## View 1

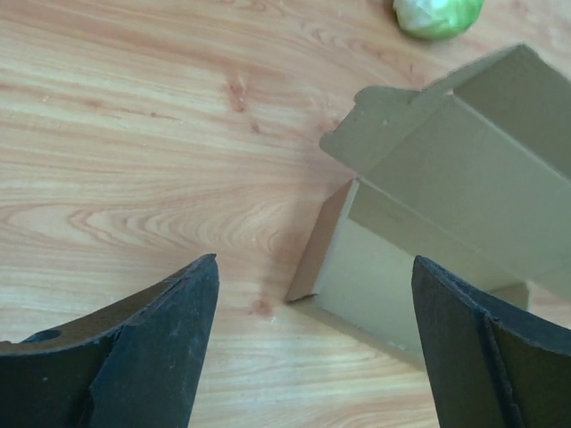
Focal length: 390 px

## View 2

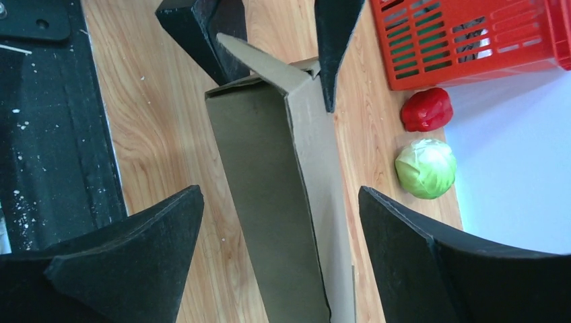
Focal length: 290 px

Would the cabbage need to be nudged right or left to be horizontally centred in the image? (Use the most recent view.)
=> Left
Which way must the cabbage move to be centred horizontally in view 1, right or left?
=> Left
